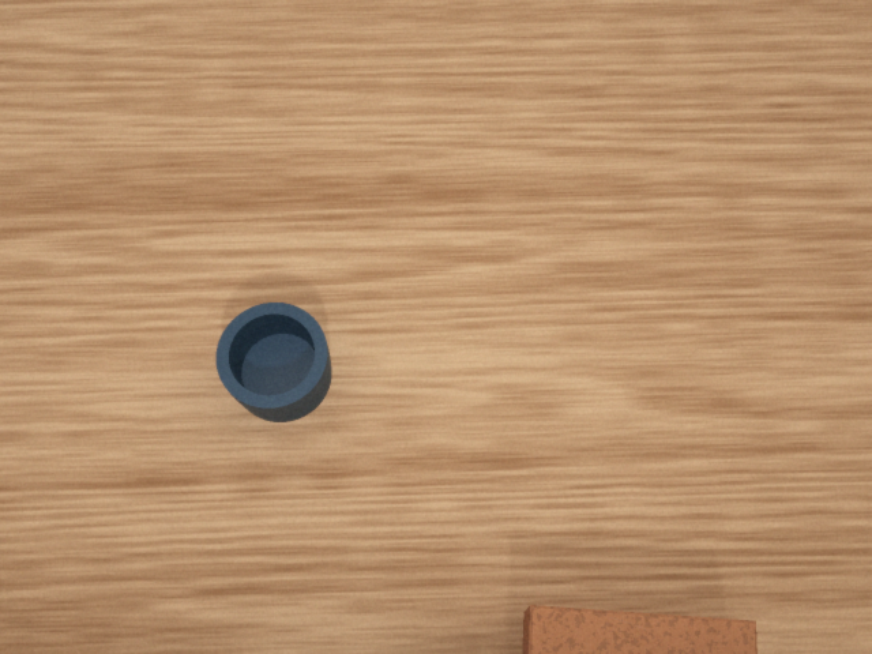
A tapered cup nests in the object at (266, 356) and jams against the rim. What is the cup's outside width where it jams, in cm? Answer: 2.6
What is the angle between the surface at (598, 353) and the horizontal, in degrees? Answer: 0
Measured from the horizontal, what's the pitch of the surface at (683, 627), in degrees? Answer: 0
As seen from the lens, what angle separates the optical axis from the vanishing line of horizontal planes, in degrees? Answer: 69
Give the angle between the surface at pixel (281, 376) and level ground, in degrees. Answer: 0
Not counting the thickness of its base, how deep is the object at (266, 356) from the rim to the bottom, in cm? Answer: 1.6
